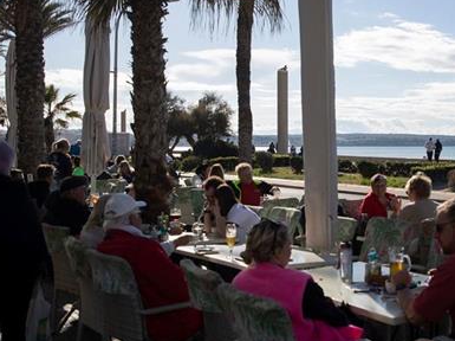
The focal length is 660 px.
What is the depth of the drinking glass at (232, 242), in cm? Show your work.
Endpoints: (231, 222), (231, 258)
Real span ≈ 33.0 cm
Apparent span = 258 - 222 = 36 px
Distance from the camera = focal length * real span / apparent span = 660 * 33.0 / 36 = 605.0 cm
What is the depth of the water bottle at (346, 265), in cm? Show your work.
Endpoints: (345, 242), (345, 283)
Real span ≈ 28.6 cm
Apparent span = 283 - 242 = 41 px
Distance from the camera = focal length * real span / apparent span = 660 * 28.6 / 41 = 460.4 cm
